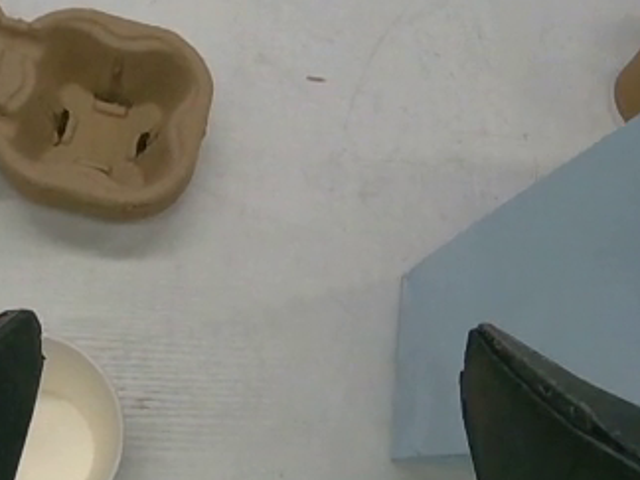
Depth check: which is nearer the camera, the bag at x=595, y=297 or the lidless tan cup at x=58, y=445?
bag
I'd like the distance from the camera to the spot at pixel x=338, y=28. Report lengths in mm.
521
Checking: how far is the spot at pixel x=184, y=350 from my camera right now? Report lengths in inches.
16.7
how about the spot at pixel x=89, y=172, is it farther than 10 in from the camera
yes
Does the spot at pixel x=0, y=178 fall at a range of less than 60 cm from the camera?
yes
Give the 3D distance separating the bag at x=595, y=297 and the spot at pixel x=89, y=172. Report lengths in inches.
9.4
